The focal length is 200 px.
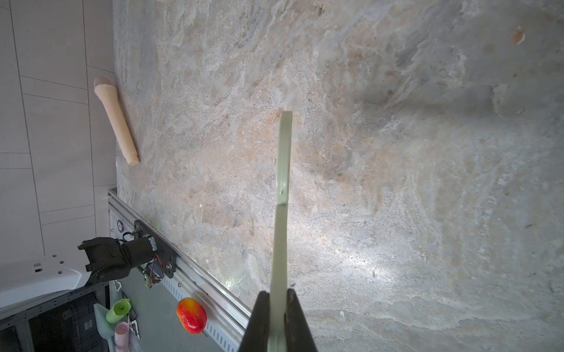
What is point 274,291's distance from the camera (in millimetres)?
85

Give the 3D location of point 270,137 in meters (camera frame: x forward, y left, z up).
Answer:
(0.294, 0.003, 0.073)

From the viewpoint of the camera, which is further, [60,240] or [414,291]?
[60,240]

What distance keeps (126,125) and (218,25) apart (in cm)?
39.0

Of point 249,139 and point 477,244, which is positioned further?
point 249,139

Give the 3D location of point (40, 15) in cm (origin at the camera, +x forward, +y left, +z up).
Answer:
(47.3, 54.9, 39.4)

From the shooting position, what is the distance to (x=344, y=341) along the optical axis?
267 millimetres

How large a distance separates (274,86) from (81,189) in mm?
719

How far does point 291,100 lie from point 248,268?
26.6cm

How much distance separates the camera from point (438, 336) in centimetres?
20.7

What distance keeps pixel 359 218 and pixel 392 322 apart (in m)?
0.118

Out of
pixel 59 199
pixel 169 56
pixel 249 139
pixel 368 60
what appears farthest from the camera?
pixel 59 199

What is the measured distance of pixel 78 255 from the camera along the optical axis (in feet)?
1.334

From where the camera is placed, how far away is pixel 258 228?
0.329 metres

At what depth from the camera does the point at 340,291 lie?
0.262 meters

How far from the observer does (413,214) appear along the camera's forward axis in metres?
0.207

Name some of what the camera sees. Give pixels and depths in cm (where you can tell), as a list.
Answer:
- beige wooden cylinder (116,122): 52.6 cm
- pale green brush (283,170)

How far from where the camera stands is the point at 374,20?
20.5 cm
